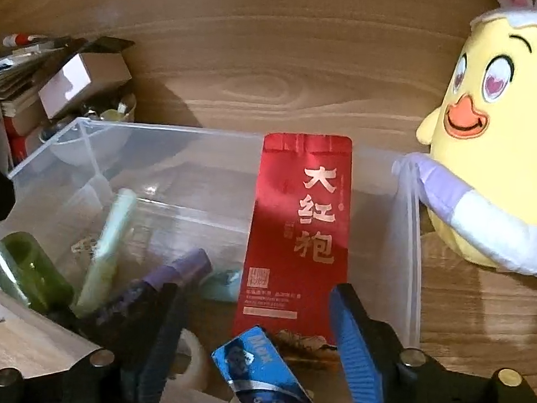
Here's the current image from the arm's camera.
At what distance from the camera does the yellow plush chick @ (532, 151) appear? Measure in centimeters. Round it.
about 13 centimeters
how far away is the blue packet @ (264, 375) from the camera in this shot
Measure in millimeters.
about 143 millimeters
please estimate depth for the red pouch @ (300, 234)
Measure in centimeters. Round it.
about 18 centimeters
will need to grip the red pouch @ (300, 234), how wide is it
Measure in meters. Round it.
about 0.05 meters
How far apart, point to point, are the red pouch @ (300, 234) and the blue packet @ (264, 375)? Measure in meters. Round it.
about 0.08 meters
